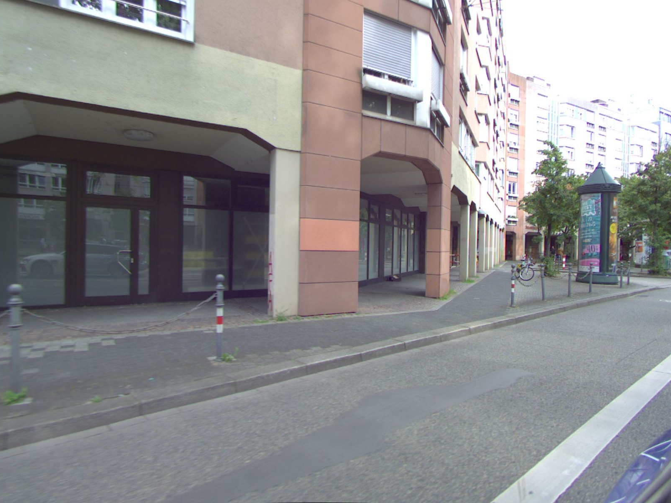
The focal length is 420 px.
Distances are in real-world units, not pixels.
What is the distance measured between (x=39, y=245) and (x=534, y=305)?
1143cm

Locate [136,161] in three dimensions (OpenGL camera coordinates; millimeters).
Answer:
(-4376, 1910, -8986)

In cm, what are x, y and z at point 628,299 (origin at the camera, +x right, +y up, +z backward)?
(948, -148, -1387)

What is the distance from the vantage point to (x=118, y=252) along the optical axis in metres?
8.70

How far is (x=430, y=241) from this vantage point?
1169 centimetres

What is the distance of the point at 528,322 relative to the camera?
897 centimetres

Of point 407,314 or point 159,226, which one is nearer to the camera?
point 407,314

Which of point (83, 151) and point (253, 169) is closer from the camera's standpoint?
point (83, 151)

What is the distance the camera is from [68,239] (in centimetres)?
834

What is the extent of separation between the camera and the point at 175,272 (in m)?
9.49

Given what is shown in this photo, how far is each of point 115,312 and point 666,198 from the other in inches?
1239

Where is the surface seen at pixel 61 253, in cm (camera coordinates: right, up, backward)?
(-561, -3, -831)

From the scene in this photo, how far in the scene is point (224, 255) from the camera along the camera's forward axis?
1013 cm

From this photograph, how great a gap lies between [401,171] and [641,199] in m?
23.0

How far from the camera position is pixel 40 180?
11131 millimetres

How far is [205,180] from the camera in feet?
36.1

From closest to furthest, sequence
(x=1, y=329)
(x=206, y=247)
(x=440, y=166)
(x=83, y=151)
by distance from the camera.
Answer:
1. (x=1, y=329)
2. (x=83, y=151)
3. (x=206, y=247)
4. (x=440, y=166)

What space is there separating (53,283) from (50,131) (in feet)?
9.50

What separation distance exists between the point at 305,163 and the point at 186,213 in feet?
11.1

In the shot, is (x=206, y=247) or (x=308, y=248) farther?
(x=206, y=247)

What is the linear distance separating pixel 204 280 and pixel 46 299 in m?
3.17

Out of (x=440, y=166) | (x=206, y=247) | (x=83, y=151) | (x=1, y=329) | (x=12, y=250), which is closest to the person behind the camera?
(x=1, y=329)

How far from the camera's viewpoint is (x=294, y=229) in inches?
317
